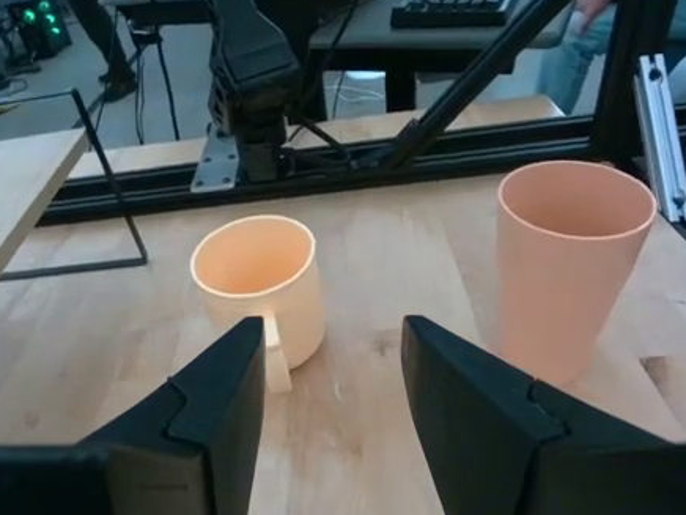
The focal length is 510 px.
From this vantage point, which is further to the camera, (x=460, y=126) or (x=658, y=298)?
(x=460, y=126)

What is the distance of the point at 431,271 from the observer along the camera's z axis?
17.55 inches

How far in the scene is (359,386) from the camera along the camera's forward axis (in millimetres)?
359

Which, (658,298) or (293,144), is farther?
(293,144)

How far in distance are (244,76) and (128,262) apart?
215 mm

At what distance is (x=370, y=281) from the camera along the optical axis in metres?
0.444

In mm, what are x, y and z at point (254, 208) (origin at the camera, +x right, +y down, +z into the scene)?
(-98, -53, 548)

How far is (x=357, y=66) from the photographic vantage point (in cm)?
78.6

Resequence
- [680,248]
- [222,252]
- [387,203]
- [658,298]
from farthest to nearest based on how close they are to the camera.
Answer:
[387,203]
[680,248]
[658,298]
[222,252]

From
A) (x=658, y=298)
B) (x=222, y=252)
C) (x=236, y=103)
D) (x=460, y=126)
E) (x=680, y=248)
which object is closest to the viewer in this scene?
(x=222, y=252)

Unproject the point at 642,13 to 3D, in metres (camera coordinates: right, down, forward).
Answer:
(0.254, -0.209, 0.459)

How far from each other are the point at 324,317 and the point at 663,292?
0.254 meters

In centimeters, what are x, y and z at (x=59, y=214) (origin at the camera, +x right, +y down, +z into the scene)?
(-33.0, -4.9, 55.7)

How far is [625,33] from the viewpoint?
47.4 centimetres

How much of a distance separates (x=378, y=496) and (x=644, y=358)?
0.203 m

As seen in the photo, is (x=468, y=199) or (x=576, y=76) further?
(x=576, y=76)

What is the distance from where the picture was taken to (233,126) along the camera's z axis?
1.691 feet

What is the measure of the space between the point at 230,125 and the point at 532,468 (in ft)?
1.633

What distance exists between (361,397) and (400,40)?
54.6 cm

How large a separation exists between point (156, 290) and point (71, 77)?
394.0cm

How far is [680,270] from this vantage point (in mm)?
421

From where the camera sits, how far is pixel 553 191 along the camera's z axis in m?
0.321

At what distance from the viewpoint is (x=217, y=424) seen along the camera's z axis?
0.204 ft
